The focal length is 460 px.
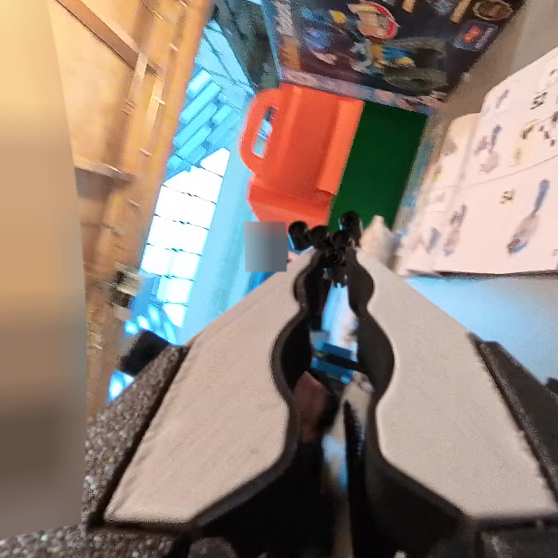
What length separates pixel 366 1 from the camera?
412 millimetres

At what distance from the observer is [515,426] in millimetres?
71

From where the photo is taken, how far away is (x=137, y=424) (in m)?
0.080

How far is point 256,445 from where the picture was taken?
0.073m

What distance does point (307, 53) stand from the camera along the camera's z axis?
1.843 feet

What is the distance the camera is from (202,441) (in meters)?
0.075

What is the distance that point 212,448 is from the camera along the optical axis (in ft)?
0.242

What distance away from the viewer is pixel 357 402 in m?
0.417
